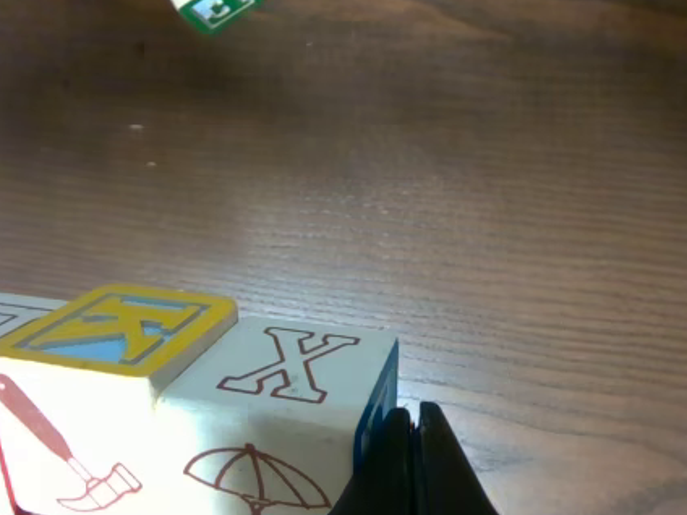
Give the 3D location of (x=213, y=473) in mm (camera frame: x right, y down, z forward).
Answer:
(-21, 35, 87)

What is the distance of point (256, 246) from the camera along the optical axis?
23.8 centimetres

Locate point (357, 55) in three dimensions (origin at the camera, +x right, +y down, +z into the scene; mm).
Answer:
(6, -87, 226)

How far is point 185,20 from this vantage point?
9.33 inches

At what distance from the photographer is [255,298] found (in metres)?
0.240

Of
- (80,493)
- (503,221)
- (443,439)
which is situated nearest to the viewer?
(443,439)

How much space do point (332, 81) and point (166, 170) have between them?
8.4 centimetres

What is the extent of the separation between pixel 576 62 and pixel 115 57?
0.200 meters

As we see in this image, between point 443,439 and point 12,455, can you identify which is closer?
point 443,439

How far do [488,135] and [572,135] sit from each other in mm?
36

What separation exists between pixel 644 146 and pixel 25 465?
229mm

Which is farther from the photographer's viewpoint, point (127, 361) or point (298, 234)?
point (298, 234)

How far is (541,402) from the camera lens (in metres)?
0.223

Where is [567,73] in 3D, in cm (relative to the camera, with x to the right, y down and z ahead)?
(9.5, -7.8, 21.2)

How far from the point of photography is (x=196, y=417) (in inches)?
3.29

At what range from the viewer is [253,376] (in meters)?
0.090

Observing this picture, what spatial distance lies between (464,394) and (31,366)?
0.179m

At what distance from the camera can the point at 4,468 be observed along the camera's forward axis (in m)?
0.101

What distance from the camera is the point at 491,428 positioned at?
0.746 feet

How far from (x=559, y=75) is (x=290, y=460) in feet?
0.646

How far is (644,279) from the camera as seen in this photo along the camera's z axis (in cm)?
21.2

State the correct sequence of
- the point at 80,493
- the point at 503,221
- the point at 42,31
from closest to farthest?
the point at 80,493, the point at 503,221, the point at 42,31
